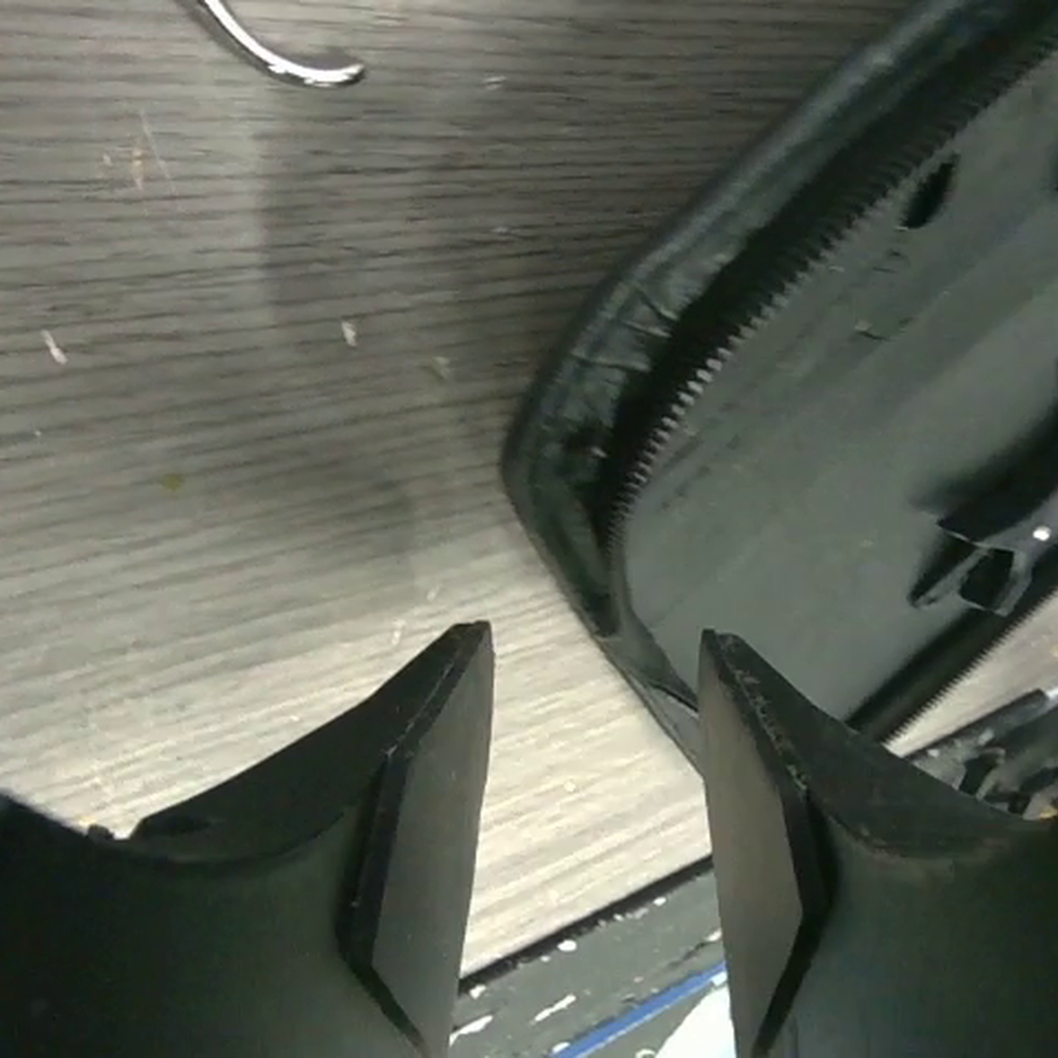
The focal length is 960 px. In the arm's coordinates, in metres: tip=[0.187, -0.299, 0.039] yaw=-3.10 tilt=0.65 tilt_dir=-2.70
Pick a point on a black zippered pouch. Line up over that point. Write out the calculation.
Black zippered pouch: at (975, 307)
Spot straight below the gripper: (506, 566)
Gap right in the picture ≈ 0.103 m
Gap up in the picture ≈ 0.028 m
Picture right, in the arm's axes = (cos(yaw), sin(yaw)) = (cos(-3.10), sin(-3.10)) = (-0.999, -0.042)
Picture up, in the arm's axes = (-sin(yaw), cos(yaw)) = (0.042, -0.999)
Move = gap right × picture right + gap up × picture up = 0.103 × (-0.999, -0.042) + 0.028 × (0.042, -0.999) = (-0.102, -0.032) m
Target = tip + move = (0.187, -0.299) + (-0.102, -0.032) = (0.085, -0.331) m
Distance to move = √((-0.102)² + (-0.032)²) = 0.107 m
Lined up to begin with (within 0.02 m)? 0.107 ≥ 0.02, so no
